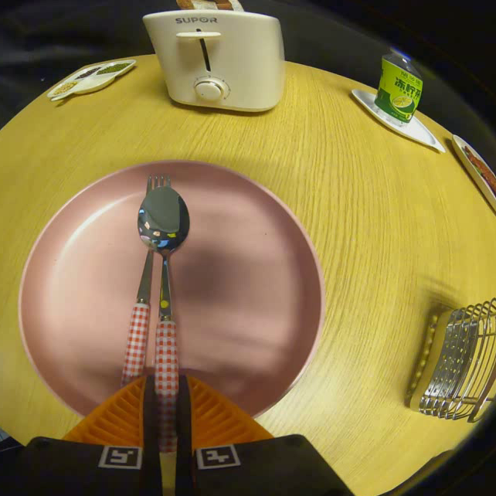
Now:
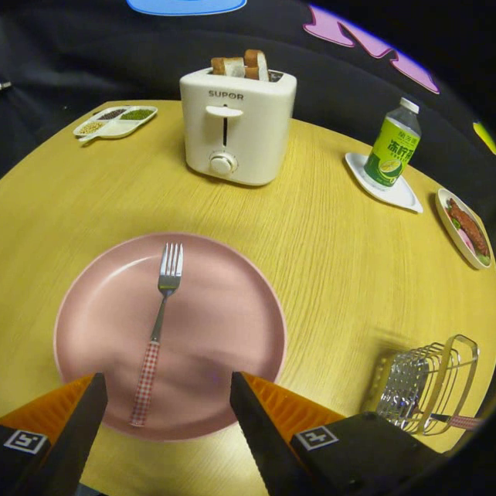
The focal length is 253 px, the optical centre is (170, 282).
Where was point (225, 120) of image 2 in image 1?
[203, 44]
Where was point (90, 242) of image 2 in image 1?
[65, 192]
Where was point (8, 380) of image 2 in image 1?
out of view
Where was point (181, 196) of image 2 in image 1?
[168, 129]
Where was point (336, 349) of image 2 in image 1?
[383, 302]
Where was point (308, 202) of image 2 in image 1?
[321, 129]
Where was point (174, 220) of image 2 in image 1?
[161, 154]
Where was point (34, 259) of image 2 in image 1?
[7, 223]
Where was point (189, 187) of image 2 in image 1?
[176, 120]
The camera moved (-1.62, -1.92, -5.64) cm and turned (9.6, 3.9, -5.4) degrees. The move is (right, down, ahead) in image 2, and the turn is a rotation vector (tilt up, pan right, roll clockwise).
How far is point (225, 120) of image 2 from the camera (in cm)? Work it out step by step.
In image 1: (203, 44)
Lens distortion: too large to triangulate
Estimated depth ≈ 21.3 cm
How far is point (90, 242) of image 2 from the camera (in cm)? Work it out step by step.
In image 1: (65, 192)
Lens distortion: too large to triangulate
Estimated depth ≈ 28.0 cm
